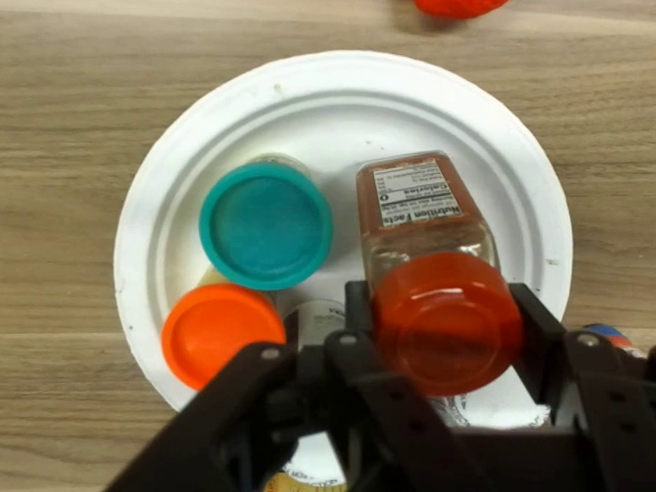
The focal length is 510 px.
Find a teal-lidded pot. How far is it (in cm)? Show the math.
Pixel: (267, 218)
Edge pixels: (231, 172), (301, 281)
Span in the image = √((301 - 231)² + (281 - 172)²) = 130 px
Actual span ≈ 5.0 cm
Depth = focal length × actual span / span in the image = 510 × 5.0 / 130 = 19.6 cm
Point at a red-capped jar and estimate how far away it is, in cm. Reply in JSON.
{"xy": [446, 312], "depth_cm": 14.3}
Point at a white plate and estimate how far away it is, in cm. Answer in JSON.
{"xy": [340, 110], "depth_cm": 22.4}
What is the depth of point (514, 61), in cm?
23.2
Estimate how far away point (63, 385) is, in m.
0.28
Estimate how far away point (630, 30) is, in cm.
23.0
